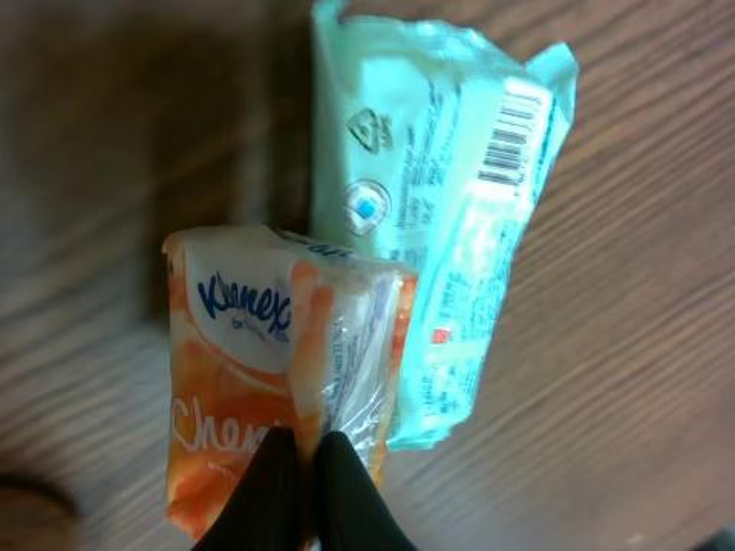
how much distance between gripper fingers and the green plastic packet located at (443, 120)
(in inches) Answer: 3.2 in
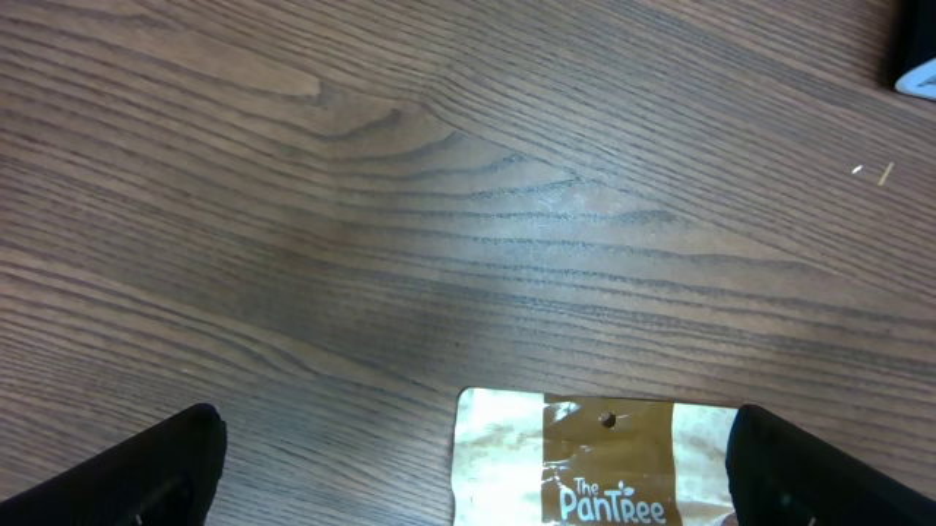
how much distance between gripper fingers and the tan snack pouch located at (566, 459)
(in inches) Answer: 7.1 in
